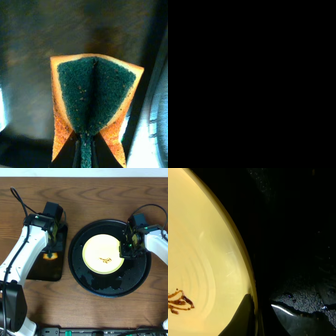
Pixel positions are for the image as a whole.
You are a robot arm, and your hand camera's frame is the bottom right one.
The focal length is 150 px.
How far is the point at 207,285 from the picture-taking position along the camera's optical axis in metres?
0.103

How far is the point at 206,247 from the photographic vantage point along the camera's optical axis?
0.090 m

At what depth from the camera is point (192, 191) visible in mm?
76

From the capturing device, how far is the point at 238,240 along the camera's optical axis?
0.080 meters

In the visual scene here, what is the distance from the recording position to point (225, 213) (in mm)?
76

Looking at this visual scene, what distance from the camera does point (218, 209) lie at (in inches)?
2.99

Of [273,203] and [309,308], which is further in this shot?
[309,308]

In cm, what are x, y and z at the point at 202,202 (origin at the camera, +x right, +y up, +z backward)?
(-2.5, 2.5, -7.7)

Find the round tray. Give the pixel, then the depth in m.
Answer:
(176, 242), 0.095 m

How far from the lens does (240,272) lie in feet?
0.296

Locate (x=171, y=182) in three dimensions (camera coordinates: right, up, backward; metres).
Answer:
(-0.042, 0.036, -0.078)

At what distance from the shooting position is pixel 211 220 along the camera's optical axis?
0.080 m

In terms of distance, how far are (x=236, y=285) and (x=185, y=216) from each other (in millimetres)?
50

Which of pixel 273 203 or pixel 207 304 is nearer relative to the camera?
pixel 273 203

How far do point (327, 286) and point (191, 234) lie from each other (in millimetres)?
82

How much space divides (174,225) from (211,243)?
2.5cm

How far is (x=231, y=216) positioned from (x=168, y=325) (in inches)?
4.89
